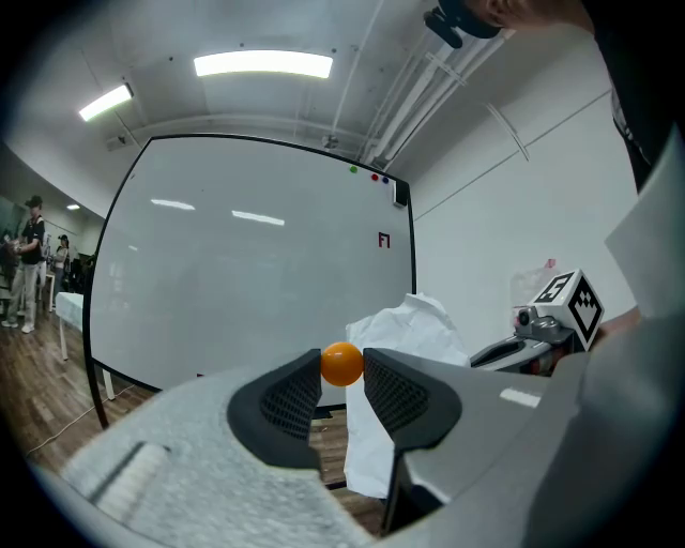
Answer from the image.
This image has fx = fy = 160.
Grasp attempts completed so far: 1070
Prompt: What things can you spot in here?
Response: Whiteboard, gripper fingers, orange ball, white cloth or sheet, marker-covered device, ceiling lights, people

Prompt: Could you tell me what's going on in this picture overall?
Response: A gripper with dark textured fingers is holding a small round orange object in a bright indoor room. A large whiteboard with a black frame stands behind it, and another device with black-and-white square markers is on the right. A few people are in the background on the left, above a wood-look floor.

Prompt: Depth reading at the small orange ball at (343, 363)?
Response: 9.7cm

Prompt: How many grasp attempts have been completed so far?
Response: So far, 1070 grasp attempts have been completed.

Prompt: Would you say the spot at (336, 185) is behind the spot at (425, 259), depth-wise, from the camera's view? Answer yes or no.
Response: no

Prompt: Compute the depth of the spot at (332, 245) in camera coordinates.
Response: 50.4cm

